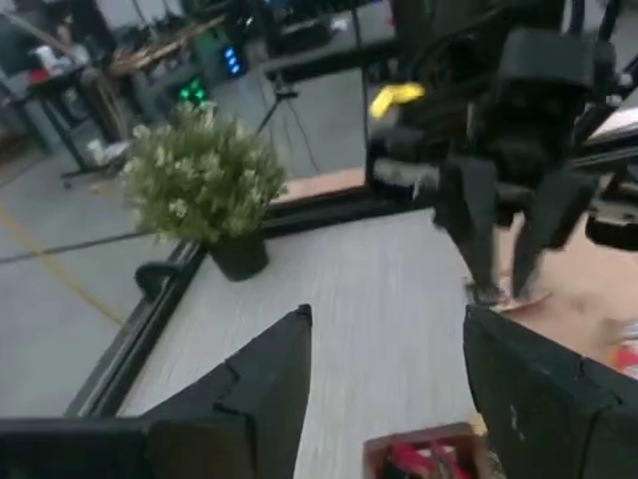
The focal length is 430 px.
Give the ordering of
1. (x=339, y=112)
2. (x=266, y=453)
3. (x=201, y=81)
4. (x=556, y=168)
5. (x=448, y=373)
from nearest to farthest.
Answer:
(x=266, y=453), (x=556, y=168), (x=448, y=373), (x=339, y=112), (x=201, y=81)

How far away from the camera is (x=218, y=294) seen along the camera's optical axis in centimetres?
57.3

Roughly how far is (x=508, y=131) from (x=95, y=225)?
357.1cm

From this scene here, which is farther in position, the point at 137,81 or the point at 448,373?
the point at 137,81

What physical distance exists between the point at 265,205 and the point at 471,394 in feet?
0.959

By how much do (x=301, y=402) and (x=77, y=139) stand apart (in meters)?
4.845

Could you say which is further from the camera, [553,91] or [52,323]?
[52,323]

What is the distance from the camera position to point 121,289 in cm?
247.3

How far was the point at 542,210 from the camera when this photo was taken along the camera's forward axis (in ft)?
0.766

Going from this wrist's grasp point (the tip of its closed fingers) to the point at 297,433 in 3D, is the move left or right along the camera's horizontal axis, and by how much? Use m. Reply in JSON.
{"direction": "left", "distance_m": 0.021}

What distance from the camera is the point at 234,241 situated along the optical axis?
53.4 cm

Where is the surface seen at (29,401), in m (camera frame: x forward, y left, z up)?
(1.923, 1.256, -0.704)

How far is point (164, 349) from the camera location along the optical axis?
0.514 m

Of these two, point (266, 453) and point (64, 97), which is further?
point (64, 97)

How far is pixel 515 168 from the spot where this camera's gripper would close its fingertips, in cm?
18.5

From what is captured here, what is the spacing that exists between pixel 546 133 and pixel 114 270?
9.191 ft

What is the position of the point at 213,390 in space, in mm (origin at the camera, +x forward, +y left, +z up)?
(66, 16, -23)

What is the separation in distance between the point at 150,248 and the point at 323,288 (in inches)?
99.03

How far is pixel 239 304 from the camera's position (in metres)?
0.543

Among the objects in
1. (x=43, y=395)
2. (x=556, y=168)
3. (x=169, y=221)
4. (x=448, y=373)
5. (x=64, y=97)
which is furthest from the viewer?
(x=64, y=97)

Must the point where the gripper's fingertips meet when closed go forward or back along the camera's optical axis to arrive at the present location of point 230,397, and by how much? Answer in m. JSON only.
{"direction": "back", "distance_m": 0.045}

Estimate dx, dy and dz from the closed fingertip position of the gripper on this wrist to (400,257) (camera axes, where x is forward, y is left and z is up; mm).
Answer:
(412, -84, -2)

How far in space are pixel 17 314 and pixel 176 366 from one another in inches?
104.92

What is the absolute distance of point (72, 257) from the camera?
303.1 centimetres

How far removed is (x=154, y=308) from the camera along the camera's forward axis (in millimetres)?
560

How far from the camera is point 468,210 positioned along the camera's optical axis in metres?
0.238

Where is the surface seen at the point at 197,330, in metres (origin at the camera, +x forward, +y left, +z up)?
(0.523, 0.145, -0.109)
